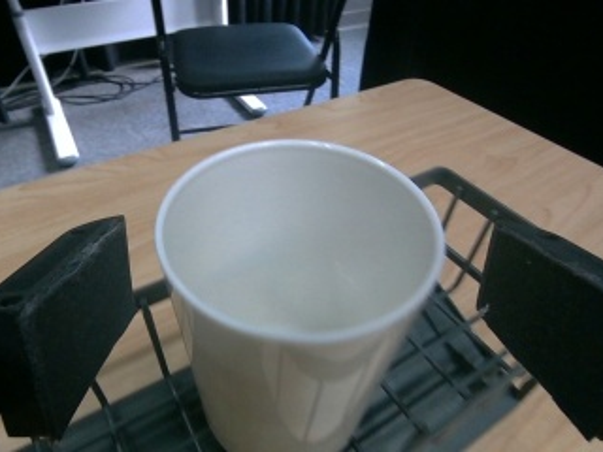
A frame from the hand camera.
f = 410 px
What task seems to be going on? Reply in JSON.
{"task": "picking up or placing a cup at a wire basket"}

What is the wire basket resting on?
The wire basket is on a wooden table.

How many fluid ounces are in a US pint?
There are 16 US fluid ounces in a US pint.

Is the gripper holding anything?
No, its jaws are open around the cup.

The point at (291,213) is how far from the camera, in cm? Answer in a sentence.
The camera is 14.1 centimetres from the point at (291,213).

